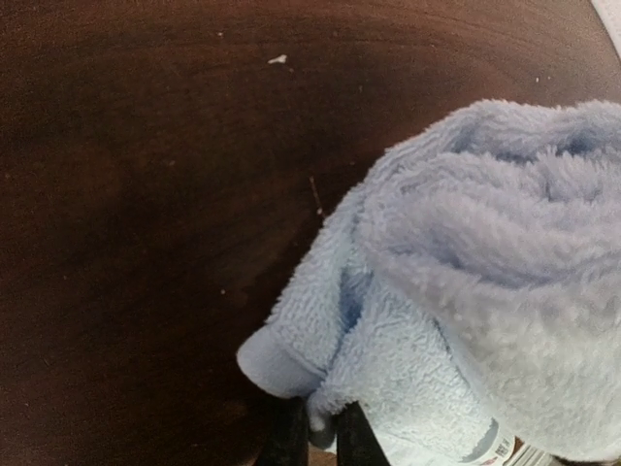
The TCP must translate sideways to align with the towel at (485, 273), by 4.1 centimeters to the right.
